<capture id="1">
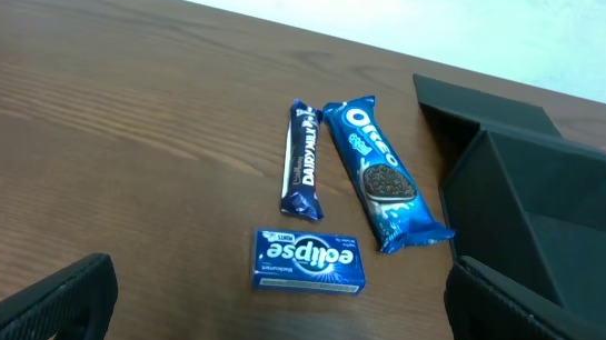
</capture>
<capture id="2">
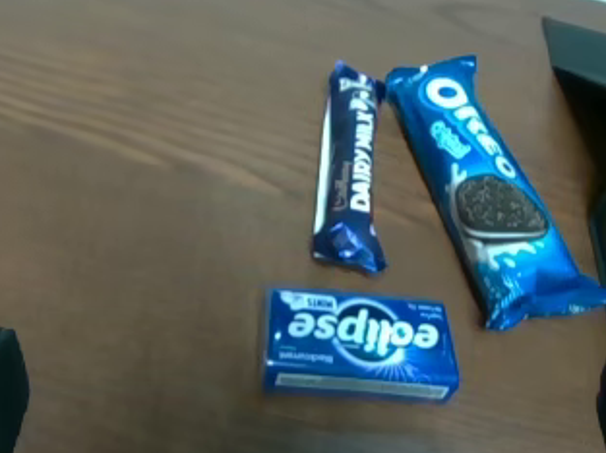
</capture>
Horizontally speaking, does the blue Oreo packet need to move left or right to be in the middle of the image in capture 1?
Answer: Left.
